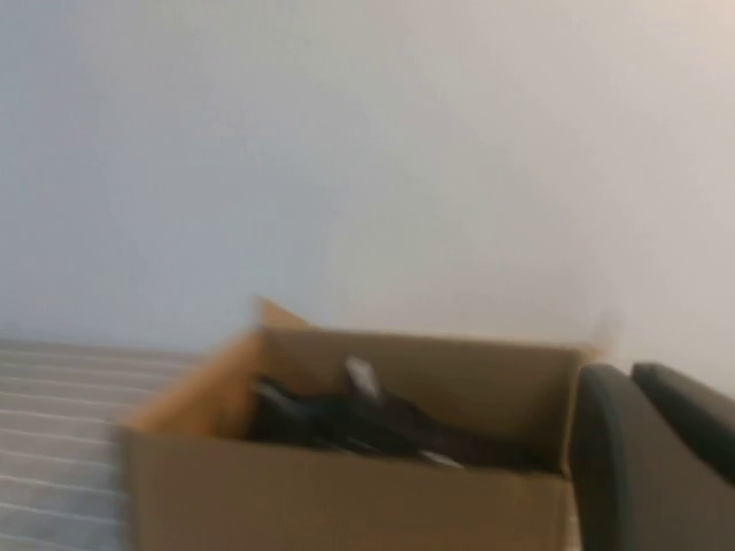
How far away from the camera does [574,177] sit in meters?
0.71

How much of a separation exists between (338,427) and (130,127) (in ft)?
1.65

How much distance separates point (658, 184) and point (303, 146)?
1.252ft

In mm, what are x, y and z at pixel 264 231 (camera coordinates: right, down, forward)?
(-115, -65, 856)

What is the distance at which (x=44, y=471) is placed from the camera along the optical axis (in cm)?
67.8

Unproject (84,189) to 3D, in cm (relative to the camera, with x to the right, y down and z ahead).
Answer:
(-35.9, -12.3, 91.5)

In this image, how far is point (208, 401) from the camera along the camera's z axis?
599 millimetres

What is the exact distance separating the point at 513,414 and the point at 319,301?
32.9 cm

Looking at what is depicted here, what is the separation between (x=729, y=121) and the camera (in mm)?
646

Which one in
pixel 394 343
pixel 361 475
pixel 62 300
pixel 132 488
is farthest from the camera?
pixel 62 300

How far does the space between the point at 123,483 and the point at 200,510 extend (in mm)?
65

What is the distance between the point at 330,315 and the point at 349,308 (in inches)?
1.15

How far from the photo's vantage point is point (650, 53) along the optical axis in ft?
2.13

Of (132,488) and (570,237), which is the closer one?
(132,488)

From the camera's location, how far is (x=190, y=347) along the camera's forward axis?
95.4cm

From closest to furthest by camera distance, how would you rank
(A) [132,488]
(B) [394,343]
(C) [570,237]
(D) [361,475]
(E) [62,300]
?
(D) [361,475], (A) [132,488], (B) [394,343], (C) [570,237], (E) [62,300]

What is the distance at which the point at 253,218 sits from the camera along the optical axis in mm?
855

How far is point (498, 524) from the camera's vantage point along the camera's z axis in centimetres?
41.6

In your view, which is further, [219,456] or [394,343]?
[394,343]

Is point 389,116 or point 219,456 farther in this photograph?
point 389,116

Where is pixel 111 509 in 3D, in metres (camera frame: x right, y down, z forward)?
(-0.215, 0.197, 0.609)

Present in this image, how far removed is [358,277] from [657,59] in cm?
39.2

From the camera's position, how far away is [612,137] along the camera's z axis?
2.249ft
